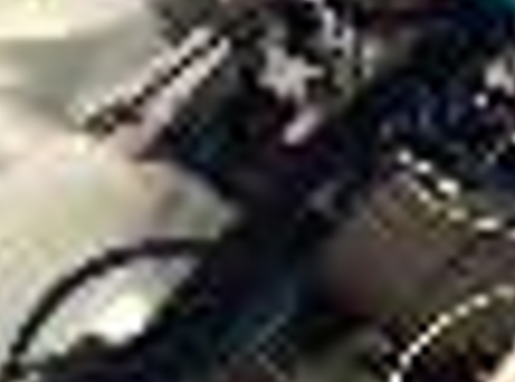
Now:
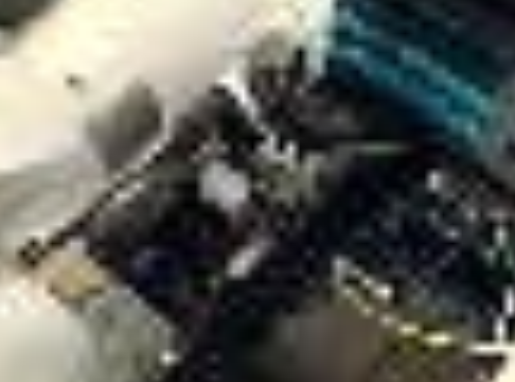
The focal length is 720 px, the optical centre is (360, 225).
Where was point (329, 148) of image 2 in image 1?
[388, 30]
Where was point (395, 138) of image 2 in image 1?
[456, 17]
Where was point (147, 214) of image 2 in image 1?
[207, 98]
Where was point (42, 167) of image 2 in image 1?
[105, 31]
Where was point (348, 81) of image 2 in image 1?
out of view
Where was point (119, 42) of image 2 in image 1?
out of view
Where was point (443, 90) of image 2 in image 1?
out of view
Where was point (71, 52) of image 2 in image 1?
out of view
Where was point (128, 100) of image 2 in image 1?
out of view
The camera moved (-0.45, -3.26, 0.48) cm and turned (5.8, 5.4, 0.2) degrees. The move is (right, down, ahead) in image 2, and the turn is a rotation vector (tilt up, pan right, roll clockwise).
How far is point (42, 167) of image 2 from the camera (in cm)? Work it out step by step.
Match in image 1: (105, 31)
Lens distortion: too large to triangulate
Depth ≈ 32.4 cm
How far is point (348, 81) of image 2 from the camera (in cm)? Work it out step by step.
Match in image 1: out of view, so can't triangulate
Depth ≈ 47.2 cm
